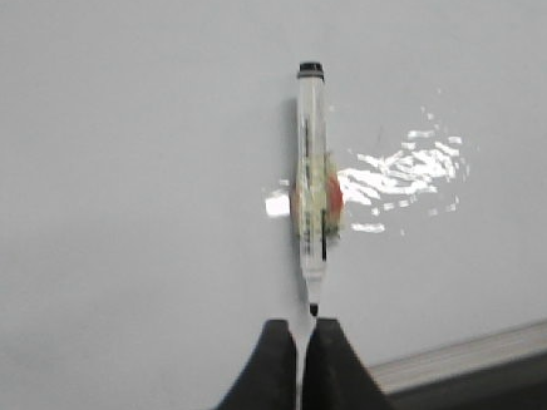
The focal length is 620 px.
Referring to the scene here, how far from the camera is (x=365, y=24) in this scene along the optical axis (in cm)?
36.8

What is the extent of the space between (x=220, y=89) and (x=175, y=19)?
0.048 m

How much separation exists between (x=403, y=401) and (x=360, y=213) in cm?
11.6

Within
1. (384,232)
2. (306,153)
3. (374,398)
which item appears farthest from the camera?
(384,232)

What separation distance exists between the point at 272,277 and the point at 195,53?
137 mm

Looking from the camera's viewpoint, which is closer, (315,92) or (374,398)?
(374,398)

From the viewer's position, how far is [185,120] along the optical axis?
0.357 m

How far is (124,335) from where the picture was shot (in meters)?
0.349

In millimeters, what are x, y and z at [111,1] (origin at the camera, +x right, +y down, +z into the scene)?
(-93, -116, 357)

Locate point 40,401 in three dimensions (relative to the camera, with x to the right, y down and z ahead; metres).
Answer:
(-0.124, 0.105, 0.344)

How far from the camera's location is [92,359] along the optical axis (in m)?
0.347

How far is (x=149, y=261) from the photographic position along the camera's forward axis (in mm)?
352

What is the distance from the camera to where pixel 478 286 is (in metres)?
0.366

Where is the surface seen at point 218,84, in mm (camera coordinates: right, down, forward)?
(-32, -70, 360)

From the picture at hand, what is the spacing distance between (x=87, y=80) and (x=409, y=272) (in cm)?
21.6

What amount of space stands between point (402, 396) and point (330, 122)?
0.547 ft

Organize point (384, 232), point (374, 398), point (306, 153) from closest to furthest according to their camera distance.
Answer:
point (374, 398) → point (306, 153) → point (384, 232)

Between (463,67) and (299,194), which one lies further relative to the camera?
(463,67)

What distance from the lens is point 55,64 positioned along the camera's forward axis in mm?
353

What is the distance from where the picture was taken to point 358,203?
36.2cm

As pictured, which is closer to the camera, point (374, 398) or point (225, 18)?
point (374, 398)

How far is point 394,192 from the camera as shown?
0.364m

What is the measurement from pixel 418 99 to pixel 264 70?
0.094 m
